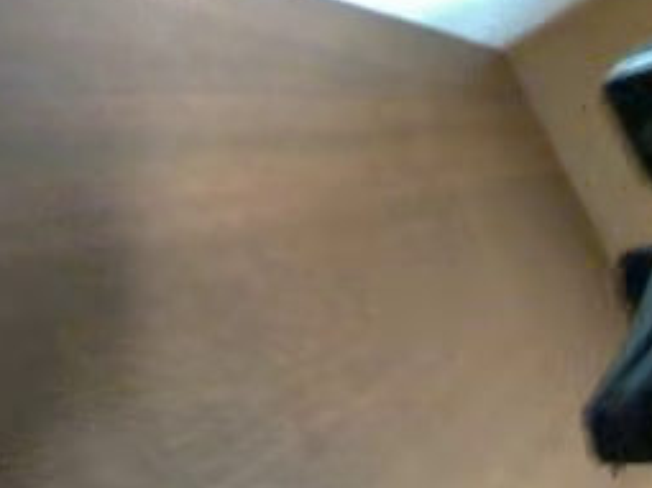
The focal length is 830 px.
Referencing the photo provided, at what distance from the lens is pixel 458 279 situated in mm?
525

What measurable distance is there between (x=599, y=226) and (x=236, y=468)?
0.671 m

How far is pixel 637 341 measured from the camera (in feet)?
0.686

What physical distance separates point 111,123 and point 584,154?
0.652m

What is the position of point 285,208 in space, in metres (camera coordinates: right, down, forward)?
(-0.017, -0.016, 0.405)

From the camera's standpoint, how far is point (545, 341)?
0.602m

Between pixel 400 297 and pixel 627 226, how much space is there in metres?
0.495

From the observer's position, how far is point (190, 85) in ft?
1.290

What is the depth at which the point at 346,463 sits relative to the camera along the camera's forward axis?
0.343 metres

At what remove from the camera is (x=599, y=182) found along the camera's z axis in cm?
87.6

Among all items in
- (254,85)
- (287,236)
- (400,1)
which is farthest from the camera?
(400,1)

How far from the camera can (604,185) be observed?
874mm

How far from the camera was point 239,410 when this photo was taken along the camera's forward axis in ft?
1.019

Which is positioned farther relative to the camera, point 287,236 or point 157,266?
point 287,236

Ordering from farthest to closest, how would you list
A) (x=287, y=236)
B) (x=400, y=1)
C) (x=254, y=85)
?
(x=400, y=1)
(x=254, y=85)
(x=287, y=236)

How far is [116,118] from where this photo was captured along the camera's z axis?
340mm

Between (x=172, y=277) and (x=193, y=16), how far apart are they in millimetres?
159

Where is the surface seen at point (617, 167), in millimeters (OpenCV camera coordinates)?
(313, -83, 866)

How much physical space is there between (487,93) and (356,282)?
41.7 cm

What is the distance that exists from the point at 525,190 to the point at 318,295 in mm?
401

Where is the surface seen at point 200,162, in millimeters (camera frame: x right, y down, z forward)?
(-51, -34, 369)

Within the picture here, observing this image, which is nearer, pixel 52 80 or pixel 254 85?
pixel 52 80
